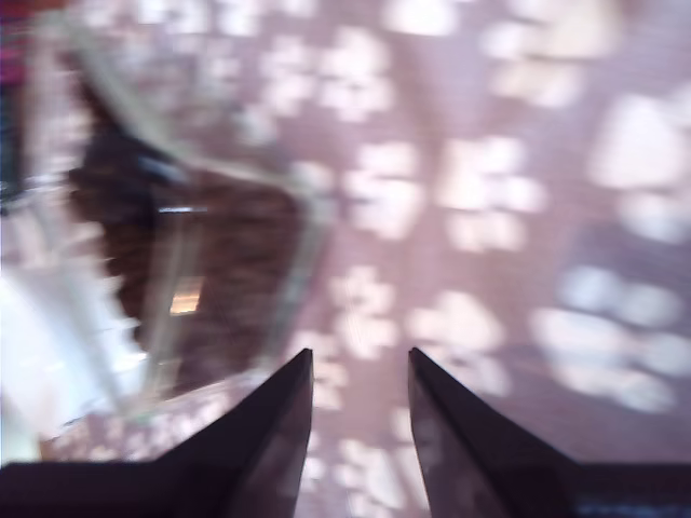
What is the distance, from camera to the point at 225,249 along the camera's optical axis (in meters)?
0.159

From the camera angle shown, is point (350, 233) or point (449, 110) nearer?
point (449, 110)

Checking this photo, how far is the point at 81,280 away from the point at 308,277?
22.4 centimetres

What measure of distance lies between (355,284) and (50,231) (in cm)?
52.2

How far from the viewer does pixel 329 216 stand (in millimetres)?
189

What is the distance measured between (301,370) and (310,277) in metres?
0.089

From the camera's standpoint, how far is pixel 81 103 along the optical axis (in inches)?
10.40

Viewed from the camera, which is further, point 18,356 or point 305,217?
point 18,356

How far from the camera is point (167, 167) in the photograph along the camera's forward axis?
207 mm

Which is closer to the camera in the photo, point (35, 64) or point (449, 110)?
point (449, 110)

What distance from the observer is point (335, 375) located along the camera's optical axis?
0.630ft

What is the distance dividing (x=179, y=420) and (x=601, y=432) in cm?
26.2

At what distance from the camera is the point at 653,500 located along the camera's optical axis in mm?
53

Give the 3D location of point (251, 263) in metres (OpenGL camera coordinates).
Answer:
(-0.036, -0.001, -0.172)

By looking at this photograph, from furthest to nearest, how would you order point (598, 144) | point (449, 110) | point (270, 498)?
point (449, 110)
point (598, 144)
point (270, 498)

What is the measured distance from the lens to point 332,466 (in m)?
0.196

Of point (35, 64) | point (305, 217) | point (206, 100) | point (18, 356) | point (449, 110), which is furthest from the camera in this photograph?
point (35, 64)

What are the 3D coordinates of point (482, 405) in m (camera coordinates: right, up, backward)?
(0.026, -0.029, -0.098)

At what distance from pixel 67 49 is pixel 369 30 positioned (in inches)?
6.71

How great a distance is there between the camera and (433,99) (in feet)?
0.489

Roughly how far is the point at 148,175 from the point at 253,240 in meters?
0.085

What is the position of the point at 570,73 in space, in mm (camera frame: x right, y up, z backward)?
(52, 45, -118)

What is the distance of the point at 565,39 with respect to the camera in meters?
0.118
